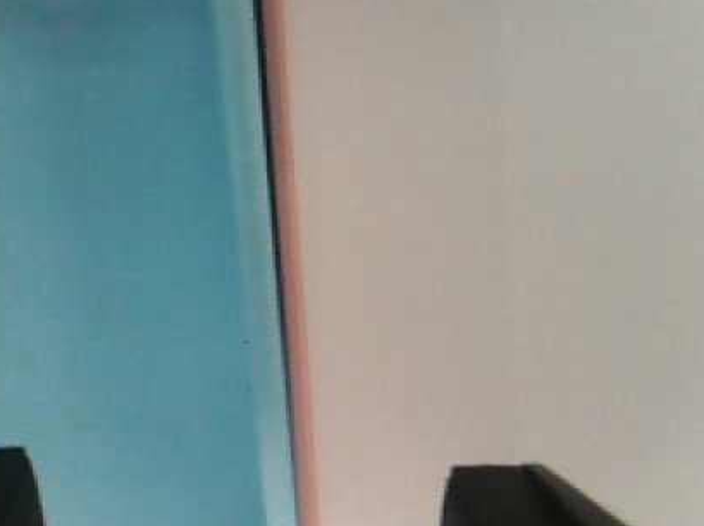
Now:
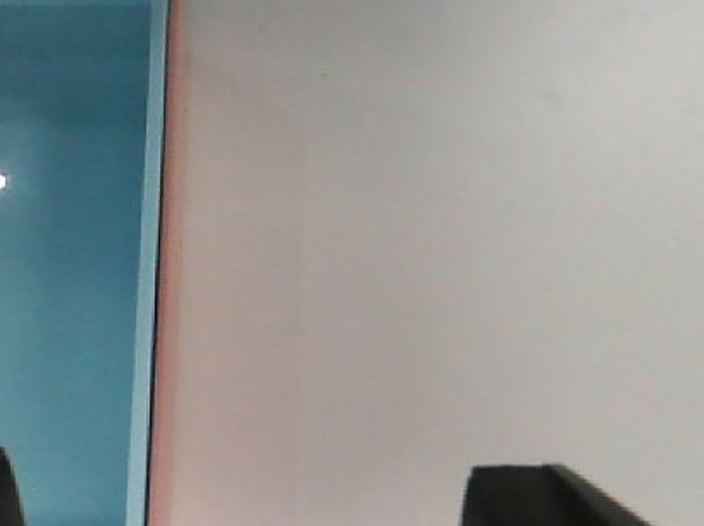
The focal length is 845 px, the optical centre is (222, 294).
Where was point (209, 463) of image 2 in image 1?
[381, 465]
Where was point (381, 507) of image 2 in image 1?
[641, 512]
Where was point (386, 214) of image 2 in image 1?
[624, 72]
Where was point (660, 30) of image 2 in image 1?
out of view
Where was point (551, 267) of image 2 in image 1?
out of view
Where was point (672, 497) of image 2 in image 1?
out of view
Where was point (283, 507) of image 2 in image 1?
hidden
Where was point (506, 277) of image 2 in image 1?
out of view
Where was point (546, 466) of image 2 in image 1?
on the gripper
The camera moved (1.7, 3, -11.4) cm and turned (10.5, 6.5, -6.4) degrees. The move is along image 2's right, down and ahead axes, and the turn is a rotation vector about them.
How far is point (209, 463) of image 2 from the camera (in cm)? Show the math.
In image 1: (381, 465)
Lens distortion: small
Without the rotation = (381, 465) rotated by (-10.5, -6.5, 6.4) degrees = (260, 643)
Parallax in y = 643 - 463 = 180 px
Pixels from centre = 643 - 294 = 349 px
Depth = (focal length * move down - pixels from centre * move ahead) / parallax = (845 * 3 - 349 * (-11.4)) / 180 = (2535 - (-3978.6)) / 180 = 6513.6 / 180 = 36.2 cm
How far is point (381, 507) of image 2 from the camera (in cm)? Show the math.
In image 1: (641, 512)
Lens distortion: small
Without the rotation = (641, 512) rotated by (-10.5, -6.5, 6.4) degrees = (516, 714)
Parallax in y = 714 - 507 = 207 px
Pixels from centre = 714 - 294 = 420 px
Depth = (focal length * move down - pixels from centre * move ahead) / parallax = (845 * 3 - 420 * (-11.4)) / 207 = (2535 - (-4788)) / 207 = 7323 / 207 = 35.4 cm
